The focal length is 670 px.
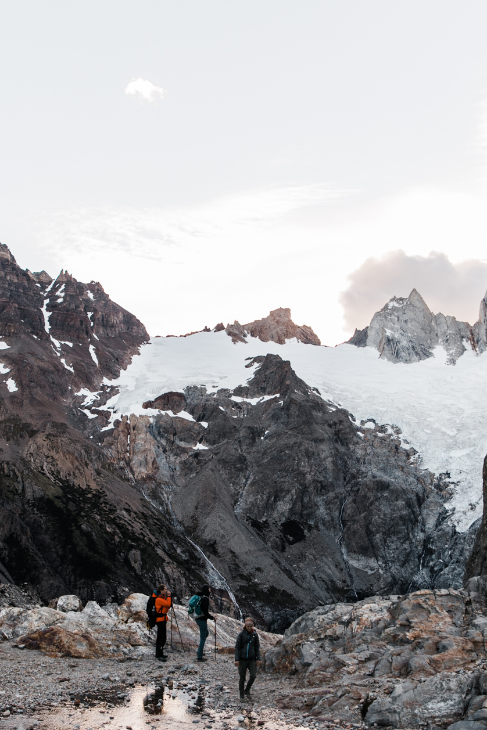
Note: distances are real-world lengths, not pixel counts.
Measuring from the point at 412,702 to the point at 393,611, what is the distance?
304 inches

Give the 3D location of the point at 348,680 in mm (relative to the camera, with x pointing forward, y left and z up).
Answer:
(19615, -3215, -9632)

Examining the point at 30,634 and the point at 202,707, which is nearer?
the point at 202,707

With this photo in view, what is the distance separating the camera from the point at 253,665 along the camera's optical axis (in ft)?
63.4

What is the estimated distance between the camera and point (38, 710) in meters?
17.9

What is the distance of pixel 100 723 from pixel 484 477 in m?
47.2

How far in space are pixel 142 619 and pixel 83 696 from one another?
13983 mm

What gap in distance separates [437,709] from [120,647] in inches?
653

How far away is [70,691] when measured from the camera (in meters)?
20.5

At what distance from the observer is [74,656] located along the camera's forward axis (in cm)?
2684

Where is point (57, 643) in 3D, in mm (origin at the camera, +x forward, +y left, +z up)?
(27610, 8086, -12102)

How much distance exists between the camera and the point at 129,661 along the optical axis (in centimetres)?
2641

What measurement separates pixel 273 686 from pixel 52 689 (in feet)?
23.9

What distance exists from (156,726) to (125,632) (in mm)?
15305

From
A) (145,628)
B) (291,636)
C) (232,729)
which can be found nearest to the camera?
(232,729)

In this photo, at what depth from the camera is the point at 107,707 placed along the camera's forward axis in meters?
18.3

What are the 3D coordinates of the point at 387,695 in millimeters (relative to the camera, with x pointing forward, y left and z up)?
(17414, -3891, -8959)

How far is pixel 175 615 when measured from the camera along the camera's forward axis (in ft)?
111

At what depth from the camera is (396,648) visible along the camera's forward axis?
20939 mm

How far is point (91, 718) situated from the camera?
16980mm

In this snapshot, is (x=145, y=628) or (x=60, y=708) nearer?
(x=60, y=708)

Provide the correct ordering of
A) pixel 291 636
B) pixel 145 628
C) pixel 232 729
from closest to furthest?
pixel 232 729
pixel 291 636
pixel 145 628

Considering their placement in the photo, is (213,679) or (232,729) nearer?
(232,729)
